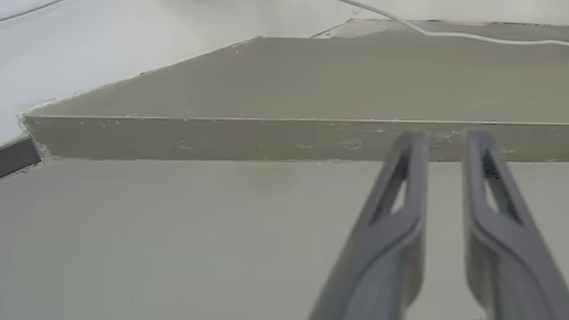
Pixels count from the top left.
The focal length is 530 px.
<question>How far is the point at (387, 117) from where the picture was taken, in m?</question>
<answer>0.731 meters</answer>
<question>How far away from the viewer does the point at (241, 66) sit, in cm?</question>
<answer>87.5 centimeters</answer>
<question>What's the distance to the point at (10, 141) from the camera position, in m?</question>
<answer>0.820 meters</answer>
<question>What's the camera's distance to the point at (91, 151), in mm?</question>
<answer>835 millimeters</answer>
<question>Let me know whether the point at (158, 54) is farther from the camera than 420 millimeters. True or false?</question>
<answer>true</answer>
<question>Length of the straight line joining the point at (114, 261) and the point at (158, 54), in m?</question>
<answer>0.335 meters</answer>
